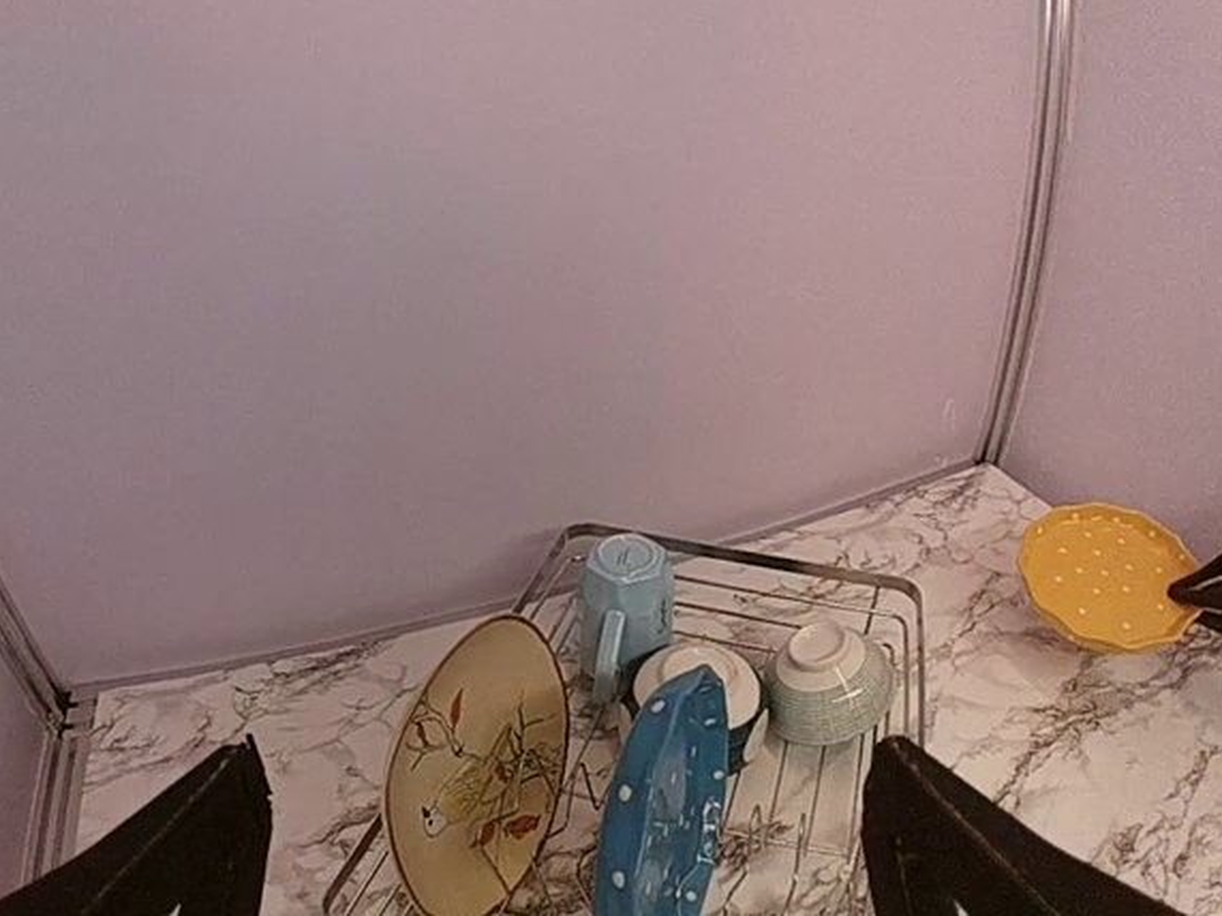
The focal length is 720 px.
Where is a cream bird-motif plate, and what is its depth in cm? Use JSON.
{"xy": [480, 754], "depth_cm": 41.0}
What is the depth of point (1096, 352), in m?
0.710
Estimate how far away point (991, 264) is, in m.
0.761
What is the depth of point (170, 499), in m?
0.557
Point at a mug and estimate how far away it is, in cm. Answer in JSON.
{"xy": [625, 583], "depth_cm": 52.1}
